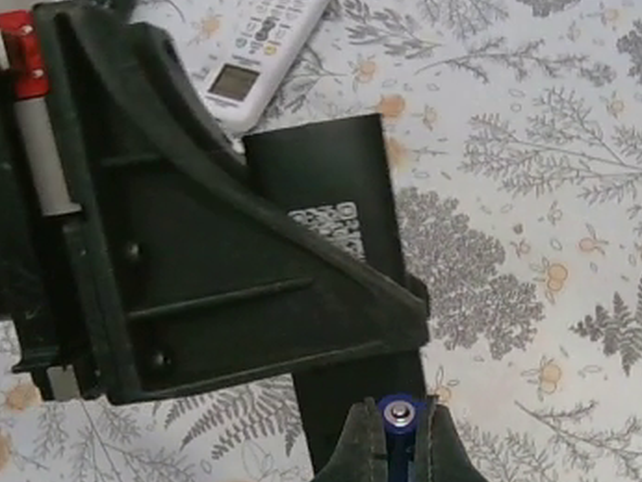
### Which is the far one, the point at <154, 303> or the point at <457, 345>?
point at <457, 345>

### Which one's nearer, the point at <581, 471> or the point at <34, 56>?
point at <34, 56>

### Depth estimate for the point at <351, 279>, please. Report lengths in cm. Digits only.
19.8

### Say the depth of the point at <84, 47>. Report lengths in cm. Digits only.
18.6

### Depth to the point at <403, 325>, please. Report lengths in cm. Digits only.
19.9

